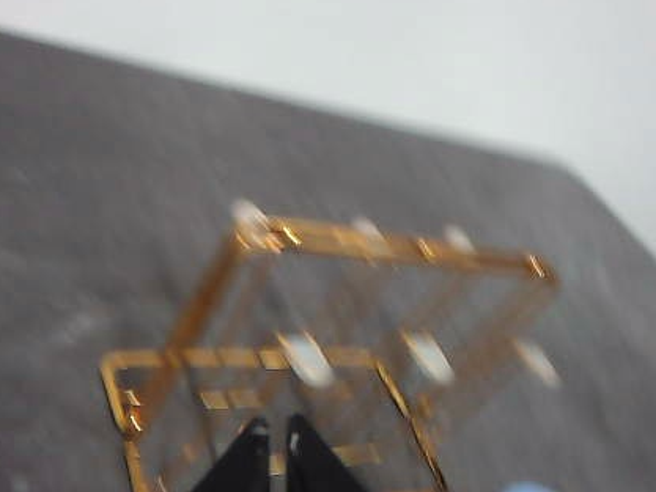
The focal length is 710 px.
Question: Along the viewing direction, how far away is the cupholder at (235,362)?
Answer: Approx. 502 millimeters

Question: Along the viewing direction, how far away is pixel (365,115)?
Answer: Approx. 933 millimeters

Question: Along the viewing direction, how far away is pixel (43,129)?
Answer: Approx. 591 millimeters

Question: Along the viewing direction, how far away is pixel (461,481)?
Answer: Approx. 529 millimeters

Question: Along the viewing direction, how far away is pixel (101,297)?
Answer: Approx. 484 millimeters

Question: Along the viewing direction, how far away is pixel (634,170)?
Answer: Approx. 1228 millimeters

